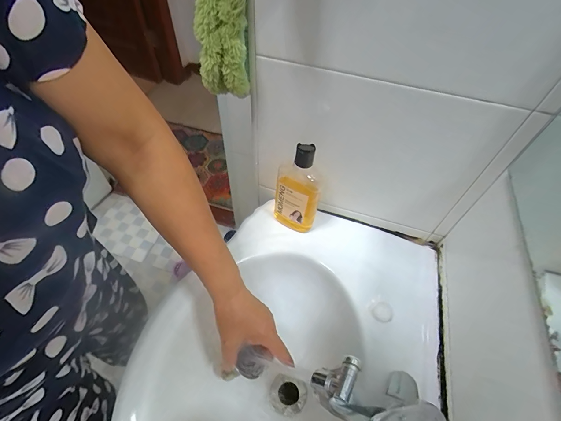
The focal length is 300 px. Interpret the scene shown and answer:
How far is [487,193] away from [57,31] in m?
0.538

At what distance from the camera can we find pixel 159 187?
318 millimetres

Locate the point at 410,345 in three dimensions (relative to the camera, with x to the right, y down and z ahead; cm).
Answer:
(19.0, 19.7, 43.4)

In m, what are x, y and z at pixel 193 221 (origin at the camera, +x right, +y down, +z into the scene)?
(-0.099, 0.013, 0.339)

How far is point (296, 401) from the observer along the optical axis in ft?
1.574

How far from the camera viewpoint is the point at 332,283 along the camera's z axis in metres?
0.503

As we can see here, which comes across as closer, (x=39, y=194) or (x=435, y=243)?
(x=39, y=194)

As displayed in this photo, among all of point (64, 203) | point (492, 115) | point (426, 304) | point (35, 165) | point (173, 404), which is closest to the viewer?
point (35, 165)

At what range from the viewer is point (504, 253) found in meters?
0.502

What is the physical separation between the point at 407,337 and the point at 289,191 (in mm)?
280

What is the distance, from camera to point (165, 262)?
1.276 m

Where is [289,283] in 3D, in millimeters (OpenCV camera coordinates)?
(15, 130, 527)

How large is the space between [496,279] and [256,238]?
435 mm

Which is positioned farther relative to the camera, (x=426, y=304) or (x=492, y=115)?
(x=426, y=304)

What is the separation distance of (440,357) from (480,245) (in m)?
0.215

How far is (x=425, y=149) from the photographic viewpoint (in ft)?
1.414

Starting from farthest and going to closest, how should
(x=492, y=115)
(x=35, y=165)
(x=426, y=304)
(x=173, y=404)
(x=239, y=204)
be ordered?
1. (x=239, y=204)
2. (x=426, y=304)
3. (x=173, y=404)
4. (x=492, y=115)
5. (x=35, y=165)

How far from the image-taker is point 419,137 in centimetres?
41.5

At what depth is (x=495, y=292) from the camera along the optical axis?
53.9 cm

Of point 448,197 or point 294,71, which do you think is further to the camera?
point 448,197

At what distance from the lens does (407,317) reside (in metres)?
0.458

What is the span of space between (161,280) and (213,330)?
2.708 feet

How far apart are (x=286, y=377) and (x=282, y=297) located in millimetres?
129
